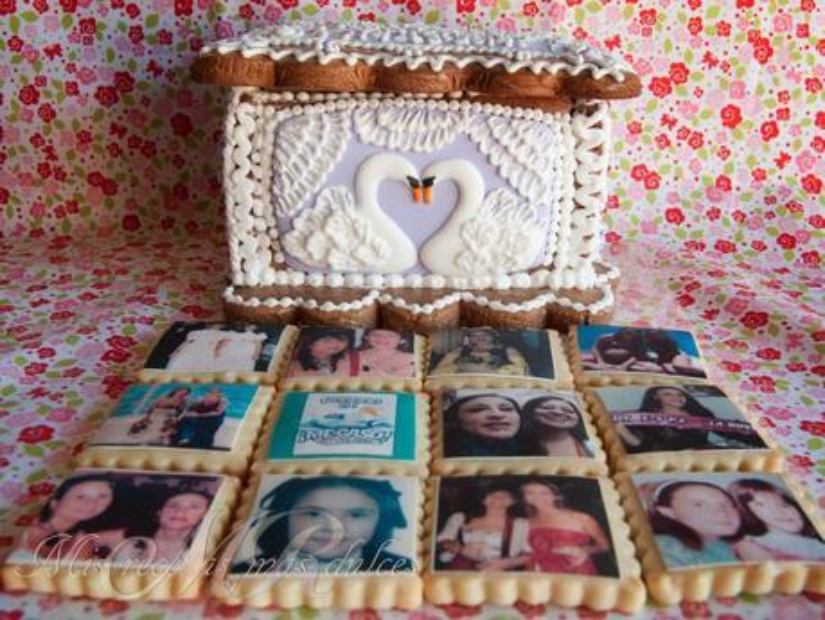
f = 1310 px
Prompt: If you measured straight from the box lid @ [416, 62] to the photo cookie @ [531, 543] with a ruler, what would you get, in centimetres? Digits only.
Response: 19.9

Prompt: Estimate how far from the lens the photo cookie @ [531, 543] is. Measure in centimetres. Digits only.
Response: 41.3

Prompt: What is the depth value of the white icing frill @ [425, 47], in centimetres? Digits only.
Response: 52.5

